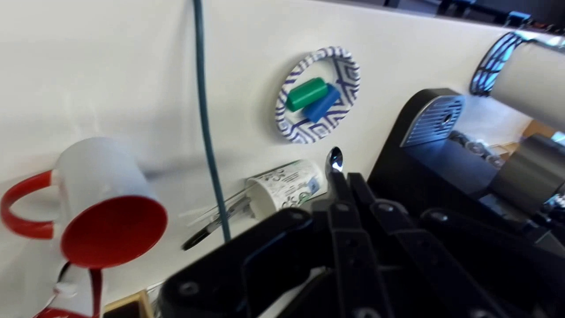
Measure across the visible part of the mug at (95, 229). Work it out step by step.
Real size: about 12.3 cm
Edges: (53, 169), (119, 264)
Size in the image = sqrt((119 - 53)^2 + (264 - 169)^2) = 116 px
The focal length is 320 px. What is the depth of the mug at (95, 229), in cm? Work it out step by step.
Depth = focal length * real size / size in the image = 320 * 12.3 / 116 = 33.9 cm
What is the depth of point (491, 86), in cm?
78.7
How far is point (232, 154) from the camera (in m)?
0.477
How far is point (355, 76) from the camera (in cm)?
48.3
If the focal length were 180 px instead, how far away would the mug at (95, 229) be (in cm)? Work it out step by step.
Depth = focal length * real size / size in the image = 180 * 12.3 / 116 = 19.1 cm
